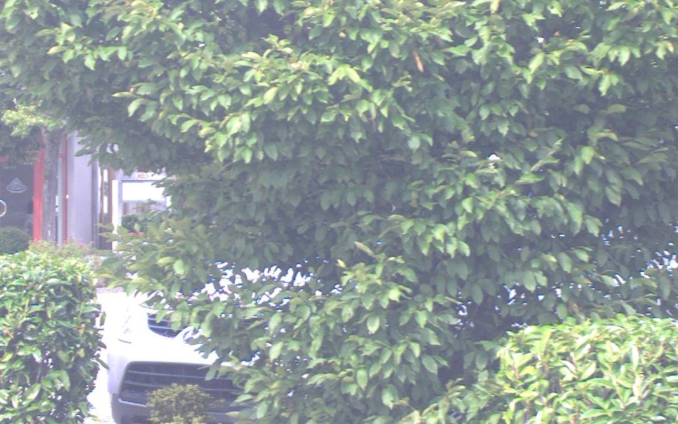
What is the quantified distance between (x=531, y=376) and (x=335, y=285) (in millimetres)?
1273

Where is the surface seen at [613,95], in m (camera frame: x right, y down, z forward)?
(0.81, -0.34, 6.32)

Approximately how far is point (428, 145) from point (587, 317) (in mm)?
842

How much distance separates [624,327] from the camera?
6788 millimetres

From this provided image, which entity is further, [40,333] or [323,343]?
[40,333]

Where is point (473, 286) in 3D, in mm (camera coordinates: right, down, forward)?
(410, 225, 6537)

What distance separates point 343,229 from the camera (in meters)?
6.91

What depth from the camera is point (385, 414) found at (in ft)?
22.3

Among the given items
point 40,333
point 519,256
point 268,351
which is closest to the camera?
point 519,256

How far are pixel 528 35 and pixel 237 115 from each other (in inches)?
46.5

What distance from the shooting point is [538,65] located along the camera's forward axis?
6536mm

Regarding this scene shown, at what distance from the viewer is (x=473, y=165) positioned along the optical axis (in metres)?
6.43

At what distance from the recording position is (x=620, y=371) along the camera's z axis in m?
6.12

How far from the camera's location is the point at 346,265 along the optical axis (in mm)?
6839

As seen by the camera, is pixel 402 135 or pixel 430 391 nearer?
pixel 402 135

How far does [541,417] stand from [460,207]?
2.15 feet

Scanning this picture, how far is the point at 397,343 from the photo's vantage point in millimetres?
6625

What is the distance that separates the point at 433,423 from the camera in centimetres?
682

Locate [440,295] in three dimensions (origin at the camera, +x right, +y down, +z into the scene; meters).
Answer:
(0.32, 0.26, 6.75)

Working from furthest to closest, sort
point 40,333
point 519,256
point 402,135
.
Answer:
point 40,333 → point 519,256 → point 402,135

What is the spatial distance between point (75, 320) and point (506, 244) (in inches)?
136

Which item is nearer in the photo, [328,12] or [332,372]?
[328,12]

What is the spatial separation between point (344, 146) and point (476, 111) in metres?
0.52
